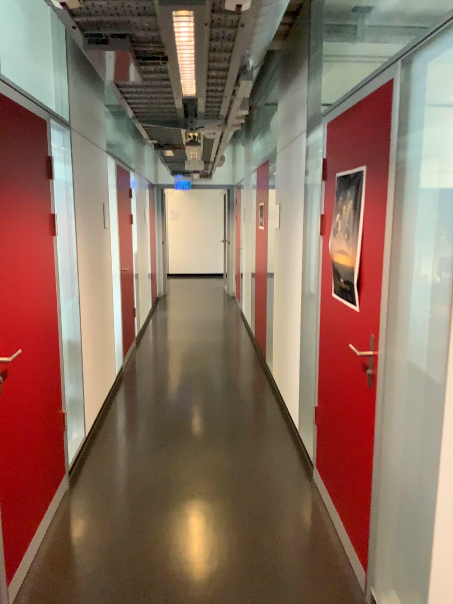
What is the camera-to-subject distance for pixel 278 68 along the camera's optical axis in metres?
4.34

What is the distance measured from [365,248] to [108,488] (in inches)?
80.7

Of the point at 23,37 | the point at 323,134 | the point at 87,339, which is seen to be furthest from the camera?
the point at 87,339

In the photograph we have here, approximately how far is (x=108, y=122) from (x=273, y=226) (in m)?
1.69

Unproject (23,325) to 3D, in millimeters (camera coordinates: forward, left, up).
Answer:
(2211, 899, -135)

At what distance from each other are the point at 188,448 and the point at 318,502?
3.36ft

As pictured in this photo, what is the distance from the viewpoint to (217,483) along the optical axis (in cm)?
300

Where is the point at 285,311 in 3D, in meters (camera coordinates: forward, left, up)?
(3.92, -0.47, -0.13)

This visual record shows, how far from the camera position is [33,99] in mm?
2359

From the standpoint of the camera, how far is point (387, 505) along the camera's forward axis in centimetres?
192

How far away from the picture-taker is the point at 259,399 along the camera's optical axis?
430 cm

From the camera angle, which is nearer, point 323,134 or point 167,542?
point 167,542

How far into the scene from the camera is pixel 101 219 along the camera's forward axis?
156 inches

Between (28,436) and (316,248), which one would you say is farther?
(316,248)

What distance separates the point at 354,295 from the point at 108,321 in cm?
264

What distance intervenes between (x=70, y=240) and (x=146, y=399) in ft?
6.09

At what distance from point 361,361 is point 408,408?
0.46 m

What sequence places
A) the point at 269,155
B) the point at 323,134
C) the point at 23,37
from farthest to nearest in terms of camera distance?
the point at 269,155
the point at 323,134
the point at 23,37

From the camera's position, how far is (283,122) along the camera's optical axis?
3.91 meters

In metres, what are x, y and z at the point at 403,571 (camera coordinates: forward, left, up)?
(1.78, -0.64, -0.99)

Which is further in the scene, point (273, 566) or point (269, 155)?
point (269, 155)

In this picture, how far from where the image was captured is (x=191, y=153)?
4934mm

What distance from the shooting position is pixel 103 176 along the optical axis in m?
4.05
